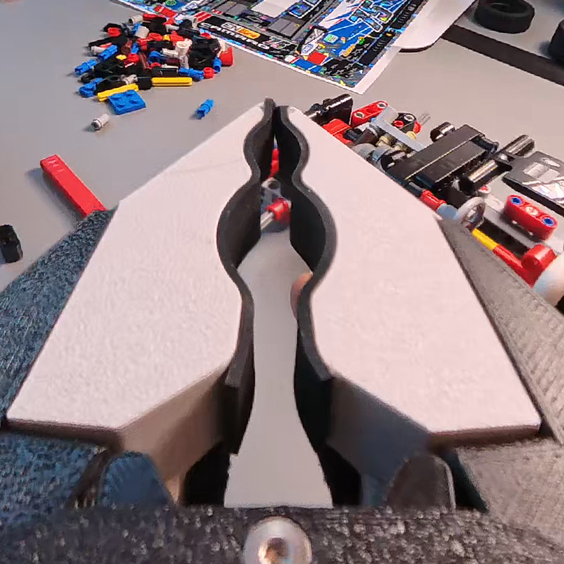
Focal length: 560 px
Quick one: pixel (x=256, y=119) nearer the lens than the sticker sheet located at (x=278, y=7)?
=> yes
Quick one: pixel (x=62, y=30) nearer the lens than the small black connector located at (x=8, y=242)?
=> no
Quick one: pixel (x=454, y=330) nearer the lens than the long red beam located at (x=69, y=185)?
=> yes
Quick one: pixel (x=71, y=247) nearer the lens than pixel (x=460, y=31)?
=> yes
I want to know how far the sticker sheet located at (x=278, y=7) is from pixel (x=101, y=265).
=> about 36.2 cm
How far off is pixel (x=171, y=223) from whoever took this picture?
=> about 9.4 cm
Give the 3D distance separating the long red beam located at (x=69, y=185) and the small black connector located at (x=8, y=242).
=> about 3.9 cm
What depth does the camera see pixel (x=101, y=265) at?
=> about 8.6 cm
